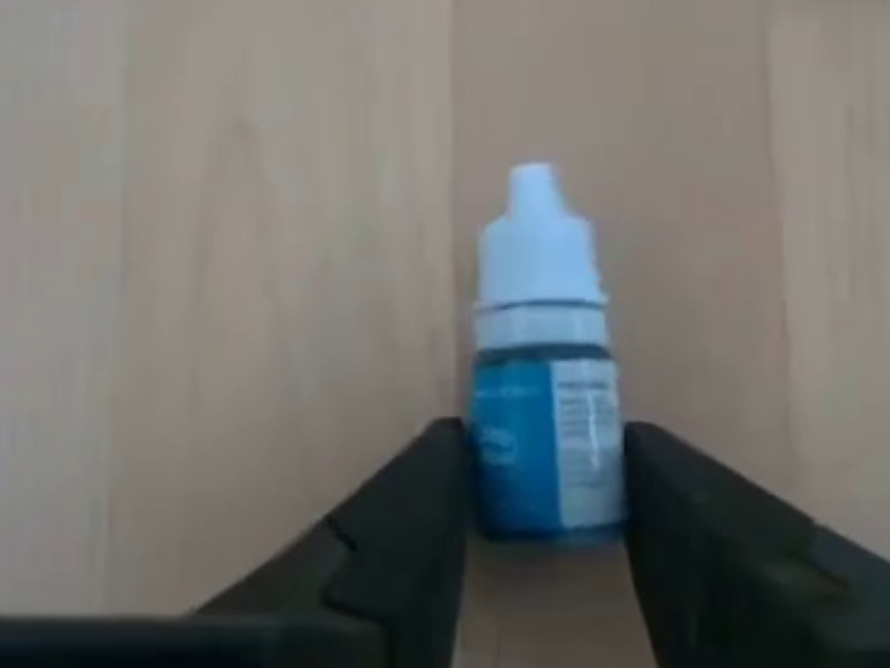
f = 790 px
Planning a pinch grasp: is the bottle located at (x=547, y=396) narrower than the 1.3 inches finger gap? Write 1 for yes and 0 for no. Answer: 1
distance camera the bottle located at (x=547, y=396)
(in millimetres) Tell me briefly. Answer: Relative to the camera, the bottle located at (x=547, y=396) sits at a depth of 90 millimetres.
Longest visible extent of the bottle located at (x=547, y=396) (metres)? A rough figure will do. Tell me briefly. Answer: The longest measurement of the bottle located at (x=547, y=396) is around 0.05 metres.
